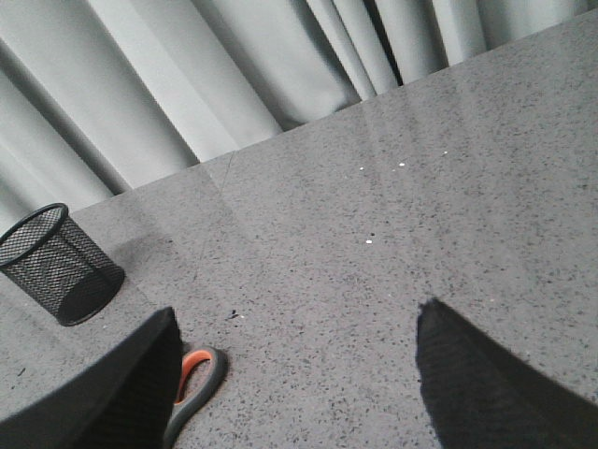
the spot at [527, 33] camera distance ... 0.548 metres.
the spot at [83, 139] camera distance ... 0.667 metres.
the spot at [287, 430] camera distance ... 0.279 metres.
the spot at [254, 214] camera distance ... 0.484 metres.
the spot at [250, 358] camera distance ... 0.335 metres.
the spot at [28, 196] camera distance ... 0.738 metres.
